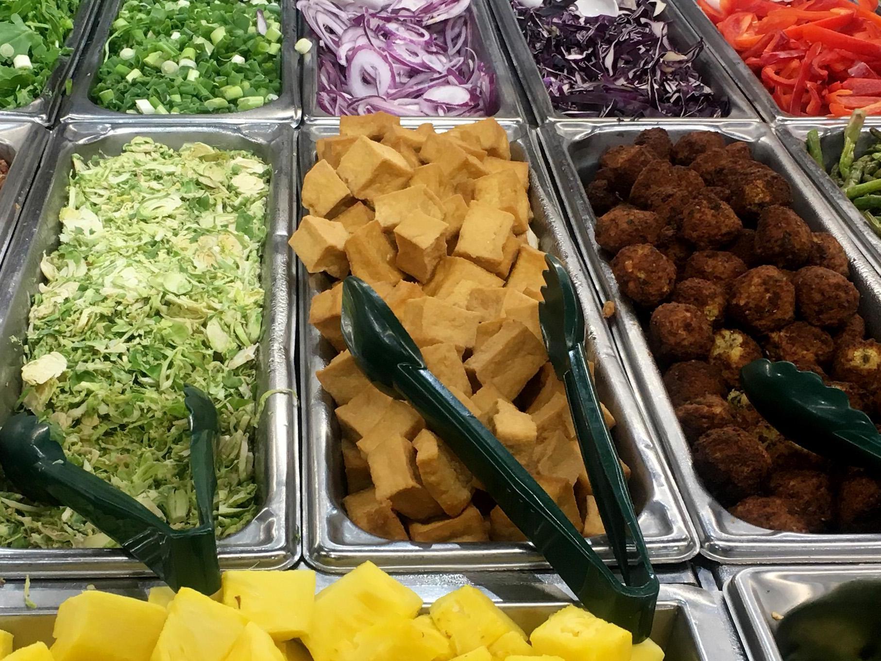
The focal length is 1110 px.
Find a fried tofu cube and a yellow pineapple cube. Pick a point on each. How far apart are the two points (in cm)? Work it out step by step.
Fried tofu cube: at (443, 473), depth: about 51.4 cm
Yellow pineapple cube: at (273, 599), depth: about 44.8 cm
Gap across the image: about 8.1 cm
Depth gap = 51.4 - 44.8 = 6.6 cm
Distance = sqrt(gap across the image^2 + depth gap^2) = sqrt(8.1^2 + 6.6^2) = 10.4 cm
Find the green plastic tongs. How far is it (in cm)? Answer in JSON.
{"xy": [505, 470], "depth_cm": 47.0}
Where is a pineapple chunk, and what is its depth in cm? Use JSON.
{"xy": [471, 619], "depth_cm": 44.8}
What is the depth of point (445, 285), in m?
0.63
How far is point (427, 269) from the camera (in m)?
0.63
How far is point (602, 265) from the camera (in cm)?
68.0
